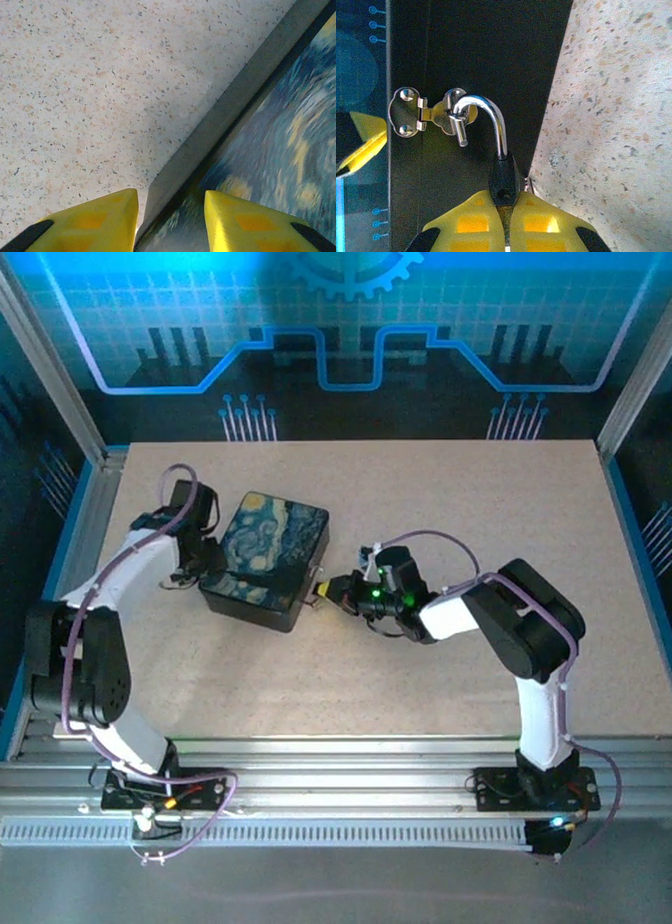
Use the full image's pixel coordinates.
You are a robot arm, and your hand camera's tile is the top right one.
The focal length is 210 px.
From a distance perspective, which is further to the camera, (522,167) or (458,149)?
(522,167)

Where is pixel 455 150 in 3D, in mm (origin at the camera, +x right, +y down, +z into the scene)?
(-25, 13, 110)

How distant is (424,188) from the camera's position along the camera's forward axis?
0.110 metres

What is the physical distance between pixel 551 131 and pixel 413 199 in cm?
8.5

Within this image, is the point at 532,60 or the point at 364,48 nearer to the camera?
the point at 532,60

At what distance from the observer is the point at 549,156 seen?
0.124 meters

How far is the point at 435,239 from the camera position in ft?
0.188

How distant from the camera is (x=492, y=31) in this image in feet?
0.323

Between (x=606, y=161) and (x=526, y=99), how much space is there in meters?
0.054

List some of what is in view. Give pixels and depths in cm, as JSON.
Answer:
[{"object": "padlock", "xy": [503, 179], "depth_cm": 8.6}, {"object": "silvery hasp", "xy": [430, 112], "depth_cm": 9.5}]

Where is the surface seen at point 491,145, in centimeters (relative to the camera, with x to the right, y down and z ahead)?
(-0.7, 1.1, 11.9)

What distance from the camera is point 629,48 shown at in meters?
0.083

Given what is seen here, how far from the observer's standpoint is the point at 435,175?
0.110 metres

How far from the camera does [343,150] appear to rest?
0.641 feet

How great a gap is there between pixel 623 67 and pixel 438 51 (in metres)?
0.078

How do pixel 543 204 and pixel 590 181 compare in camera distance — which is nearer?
pixel 543 204

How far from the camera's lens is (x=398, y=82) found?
87 mm

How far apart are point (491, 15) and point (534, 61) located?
0.033 metres
